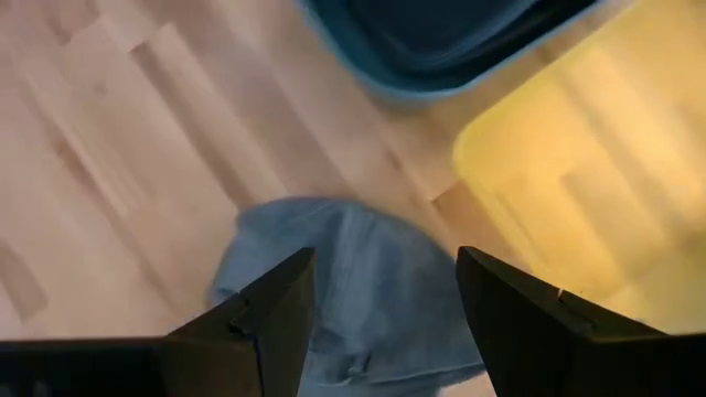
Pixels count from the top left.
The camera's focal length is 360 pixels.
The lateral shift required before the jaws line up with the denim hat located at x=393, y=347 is 0.5 in right.
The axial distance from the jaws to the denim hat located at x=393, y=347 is 4.0 in.
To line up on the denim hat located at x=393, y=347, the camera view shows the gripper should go down.
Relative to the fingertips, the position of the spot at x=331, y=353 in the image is lower.
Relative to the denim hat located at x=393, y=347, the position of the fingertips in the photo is higher.
